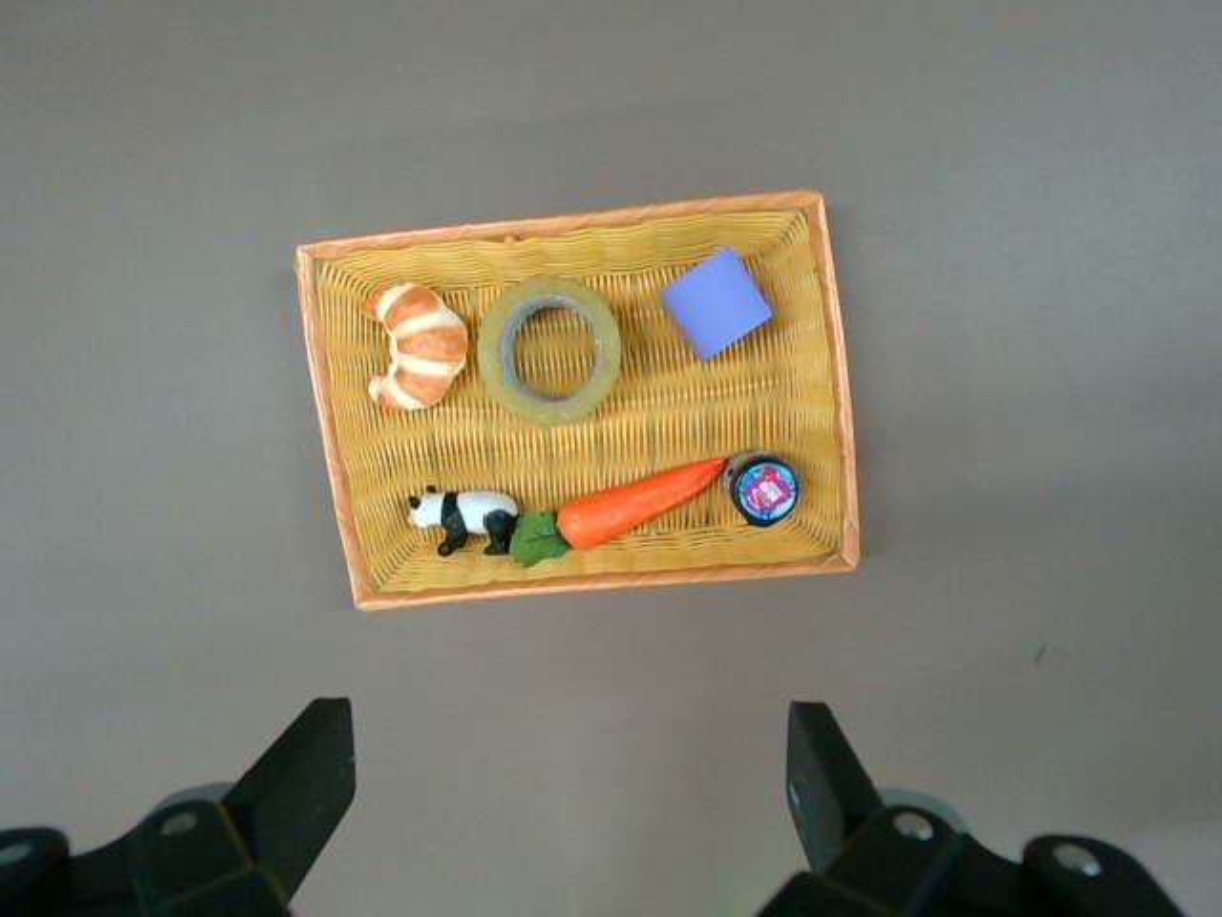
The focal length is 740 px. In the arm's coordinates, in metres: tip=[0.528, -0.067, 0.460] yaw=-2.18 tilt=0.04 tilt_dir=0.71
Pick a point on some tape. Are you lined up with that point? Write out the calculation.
Tape: at (537, 295)
Where the gripper would land: (625, 501)
Gap right in the picture ≈ -0.063 m
Gap up in the picture ≈ 0.161 m
Picture right, in the arm's axes = (cos(yaw), sin(yaw)) = (cos(-2.18), sin(-2.18)) = (-0.572, -0.820)
Picture up, in the arm's axes = (-sin(yaw), cos(yaw)) = (0.820, -0.572)
Move = gap right × picture right + gap up × picture up = -0.063 × (-0.572, -0.820) + 0.161 × (0.820, -0.572) = (0.168, -0.040) m
New position = tip + move = (0.528, -0.067) + (0.168, -0.040) = (0.696, -0.107) m
Distance to move = √(0.168² + (-0.040)²) = 0.173 m
Lined up (within 0.02 m)? 0.173 ≥ 0.02, so no
